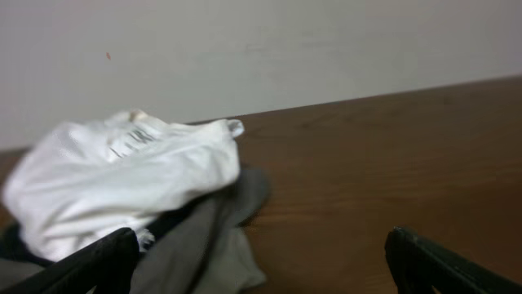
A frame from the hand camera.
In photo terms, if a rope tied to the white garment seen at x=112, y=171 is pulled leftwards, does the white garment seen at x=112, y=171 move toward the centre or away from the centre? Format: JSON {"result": "away from the centre"}
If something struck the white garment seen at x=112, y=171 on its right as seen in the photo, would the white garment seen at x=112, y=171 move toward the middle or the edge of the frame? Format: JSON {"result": "the edge"}
